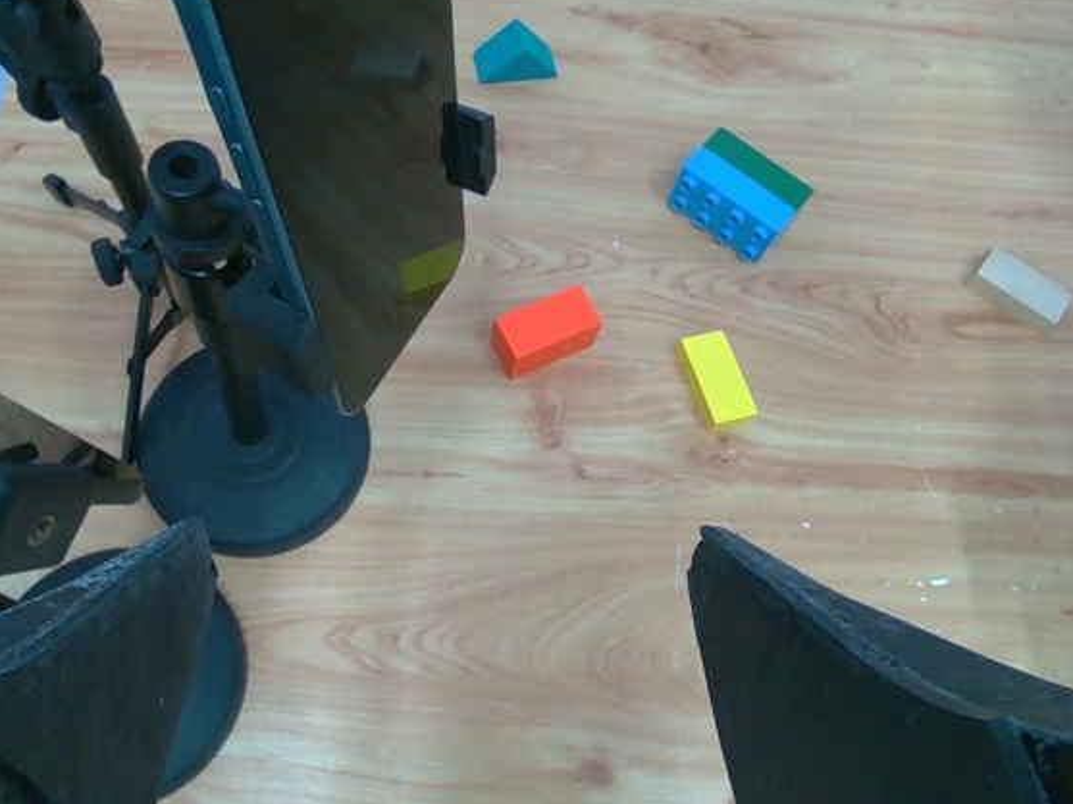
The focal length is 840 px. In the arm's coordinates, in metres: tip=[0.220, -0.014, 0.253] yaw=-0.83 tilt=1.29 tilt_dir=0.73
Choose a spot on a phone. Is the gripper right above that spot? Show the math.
Phone: at (320, 49)
Going straight down, the gripper lands at: (427, 694)
Offset right in the picture: about -0.026 m
Offset up in the picture: about 0.084 m
Picture right, in the arm's axes = (cos(yaw), sin(yaw)) = (cos(-0.83), sin(-0.83)) = (0.675, -0.738)
Picture up, in the arm's axes = (-sin(yaw), cos(yaw)) = (0.738, 0.675)
Move = offset right * picture right + offset up * picture up = -0.026 * (0.675, -0.738) + 0.084 * (0.738, 0.675) = (0.044, 0.076) m
Goal = tip + move = (0.220, -0.014) + (0.044, 0.076) = (0.264, 0.062) m
Length of the move = sqrt(0.044^2 + 0.076^2) = 0.088 m
Lined up (within 0.02 m)? 0.088 >= 0.02, so no
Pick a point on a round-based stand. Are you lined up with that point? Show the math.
Round-based stand: at (270, 492)
Going straight down, the gripper lands at: (427, 694)
Offset right in the picture: about -0.075 m
Offset up in the picture: about 0.088 m
Picture right, in the arm's axes = (cos(yaw), sin(yaw)) = (cos(-0.83), sin(-0.83)) = (0.675, -0.738)
Picture up, in the arm's axes = (-sin(yaw), cos(yaw)) = (0.738, 0.675)
Move = offset right * picture right + offset up * picture up = -0.075 * (0.675, -0.738) + 0.088 * (0.738, 0.675) = (0.014, 0.115) m
Goal = tip + move = (0.220, -0.014) + (0.014, 0.115) = (0.234, 0.101) m
Length of the move = sqrt(0.014^2 + 0.115^2) = 0.116 m
Lined up (within 0.02 m)? 0.116 >= 0.02, so no
